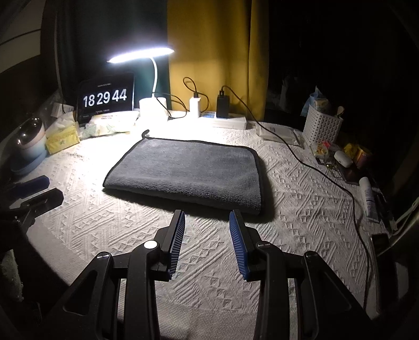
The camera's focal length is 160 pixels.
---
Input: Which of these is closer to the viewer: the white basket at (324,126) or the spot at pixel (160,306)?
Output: The spot at pixel (160,306).
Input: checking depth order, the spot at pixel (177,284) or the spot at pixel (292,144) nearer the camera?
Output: The spot at pixel (177,284).
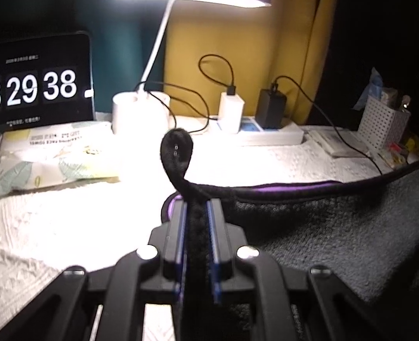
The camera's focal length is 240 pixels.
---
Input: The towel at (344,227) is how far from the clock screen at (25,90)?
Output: About 43cm.
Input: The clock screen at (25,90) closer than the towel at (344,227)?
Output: Nope.
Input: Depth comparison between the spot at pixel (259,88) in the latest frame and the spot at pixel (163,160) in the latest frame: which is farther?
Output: The spot at pixel (259,88) in the latest frame.
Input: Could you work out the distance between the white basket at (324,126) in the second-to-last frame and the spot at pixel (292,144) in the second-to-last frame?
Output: About 12cm.
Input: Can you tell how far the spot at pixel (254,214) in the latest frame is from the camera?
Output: About 14cm.
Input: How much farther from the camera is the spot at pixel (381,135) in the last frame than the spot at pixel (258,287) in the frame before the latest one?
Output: 28cm.
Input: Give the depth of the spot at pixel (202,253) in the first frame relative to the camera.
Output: About 20cm.
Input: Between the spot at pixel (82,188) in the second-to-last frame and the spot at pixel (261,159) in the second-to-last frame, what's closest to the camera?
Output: The spot at pixel (82,188) in the second-to-last frame.
